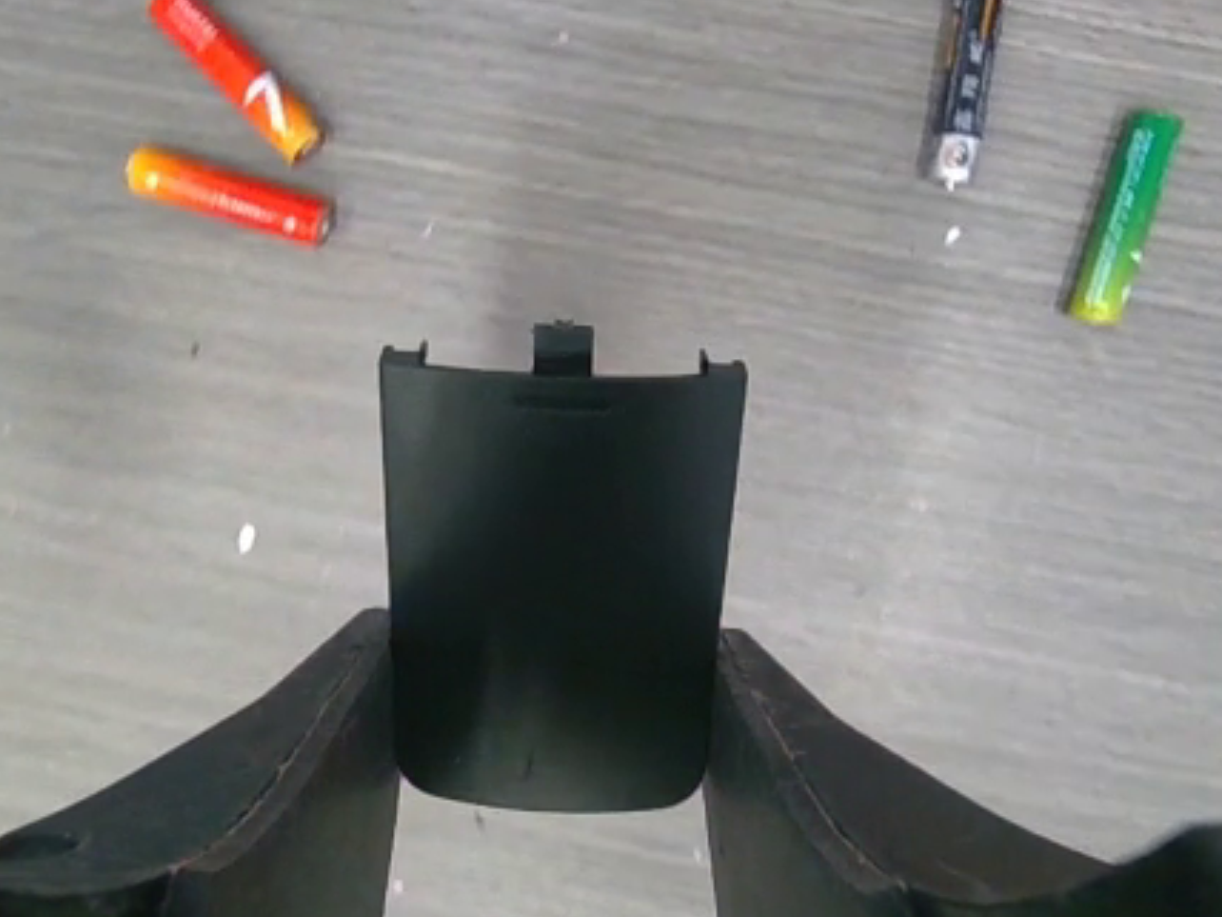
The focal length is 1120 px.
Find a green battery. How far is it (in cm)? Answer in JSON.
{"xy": [1117, 215], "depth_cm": 22.7}
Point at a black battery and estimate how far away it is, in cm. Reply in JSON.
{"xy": [966, 69], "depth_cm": 22.2}
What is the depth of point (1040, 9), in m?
0.226
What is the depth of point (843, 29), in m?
0.229
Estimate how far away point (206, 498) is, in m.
0.261
